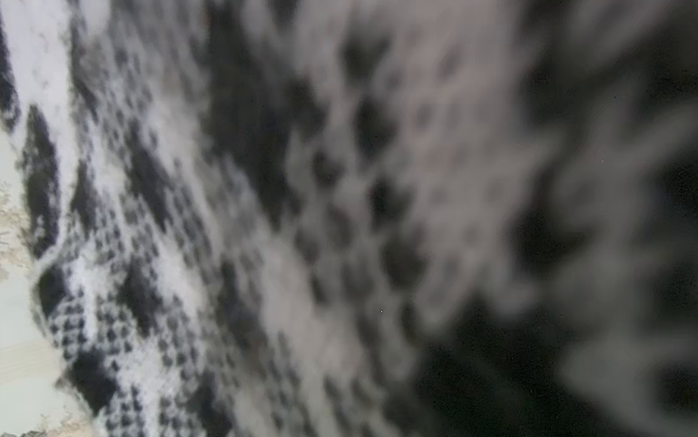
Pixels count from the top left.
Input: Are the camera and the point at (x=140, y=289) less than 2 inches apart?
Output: No
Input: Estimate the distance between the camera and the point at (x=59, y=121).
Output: 6.0 inches
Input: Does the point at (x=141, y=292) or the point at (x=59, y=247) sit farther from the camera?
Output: The point at (x=59, y=247)
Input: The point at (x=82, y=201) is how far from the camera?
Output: 5.5 inches
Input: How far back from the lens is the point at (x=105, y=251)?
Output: 5.1 inches
